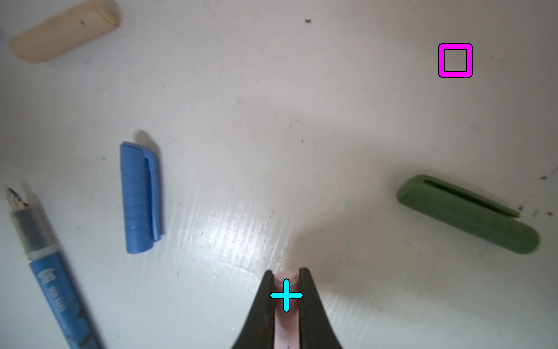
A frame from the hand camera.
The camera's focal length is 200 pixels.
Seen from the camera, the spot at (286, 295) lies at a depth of 3.4 inches.
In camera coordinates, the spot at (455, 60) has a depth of 3.6 inches.
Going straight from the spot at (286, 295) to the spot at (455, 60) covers 5.0 inches.
